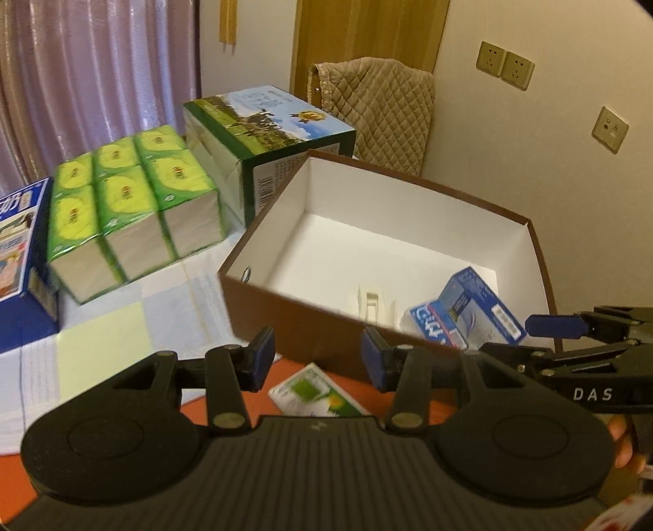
1. Please identify which of the wooden door at pixel (367,32) and the quilted beige throw at pixel (379,110) is nearest the camera.
Pretty sure it's the wooden door.
2. In this image, which is closer: the surface at (379,18) or the surface at (268,283)?
The nearer one is the surface at (268,283).
3. Estimate depth: the surface at (184,85).
109.4 centimetres.
4. Distance of the surface at (231,421) from camera < 3 centimetres? Return a boolean.
False
